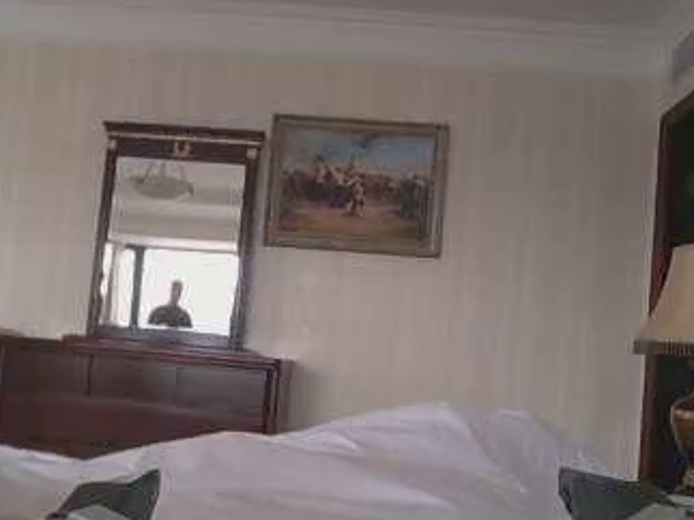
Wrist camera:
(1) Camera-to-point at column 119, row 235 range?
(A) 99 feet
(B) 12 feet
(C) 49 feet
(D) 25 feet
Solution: B
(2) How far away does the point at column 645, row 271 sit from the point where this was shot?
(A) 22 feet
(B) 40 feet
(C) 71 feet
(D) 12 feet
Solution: D
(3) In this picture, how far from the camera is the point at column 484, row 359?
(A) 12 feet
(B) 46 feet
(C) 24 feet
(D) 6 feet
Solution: A
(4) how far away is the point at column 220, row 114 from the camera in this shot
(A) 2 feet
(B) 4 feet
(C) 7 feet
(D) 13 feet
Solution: D
